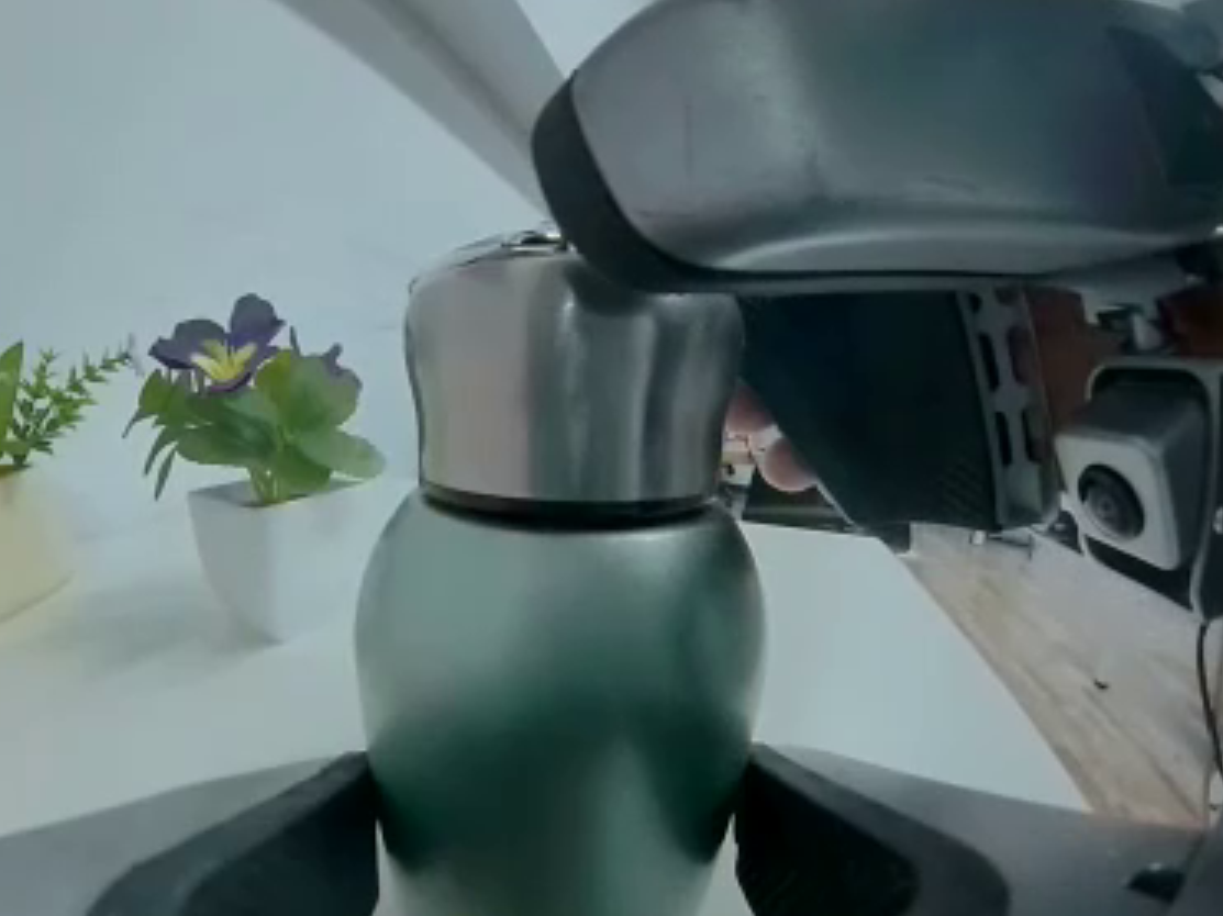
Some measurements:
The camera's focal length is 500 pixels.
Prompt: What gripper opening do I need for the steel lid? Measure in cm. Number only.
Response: 3.0

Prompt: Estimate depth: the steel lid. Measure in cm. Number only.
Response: 5.5

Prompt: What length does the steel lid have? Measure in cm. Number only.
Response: 4.2

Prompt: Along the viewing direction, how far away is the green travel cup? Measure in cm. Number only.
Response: 5.7

